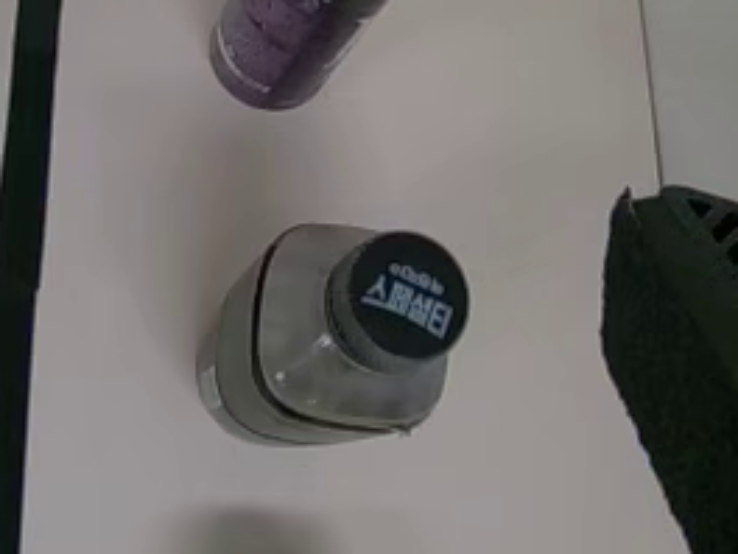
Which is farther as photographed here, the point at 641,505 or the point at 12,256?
the point at 641,505

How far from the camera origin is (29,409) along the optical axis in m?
0.438

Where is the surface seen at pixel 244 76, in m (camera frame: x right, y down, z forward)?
(-0.055, -0.088, 0.476)

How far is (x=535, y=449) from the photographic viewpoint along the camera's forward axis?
0.510 m

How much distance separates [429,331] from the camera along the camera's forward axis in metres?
0.323

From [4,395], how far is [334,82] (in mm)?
205

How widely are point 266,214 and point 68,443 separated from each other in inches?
5.09

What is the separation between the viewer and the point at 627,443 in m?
0.527

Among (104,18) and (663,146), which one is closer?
(104,18)

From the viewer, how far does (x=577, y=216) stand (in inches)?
21.46

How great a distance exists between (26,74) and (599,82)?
28.7 cm

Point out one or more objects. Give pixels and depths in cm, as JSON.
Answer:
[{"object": "bottle", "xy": [322, 337], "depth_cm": 33.7}]

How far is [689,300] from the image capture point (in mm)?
96

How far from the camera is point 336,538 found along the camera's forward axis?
47.0cm

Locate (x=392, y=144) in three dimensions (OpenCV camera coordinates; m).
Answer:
(0.011, -0.063, 0.519)

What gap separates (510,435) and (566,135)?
0.153 metres

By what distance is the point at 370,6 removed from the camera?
403 millimetres
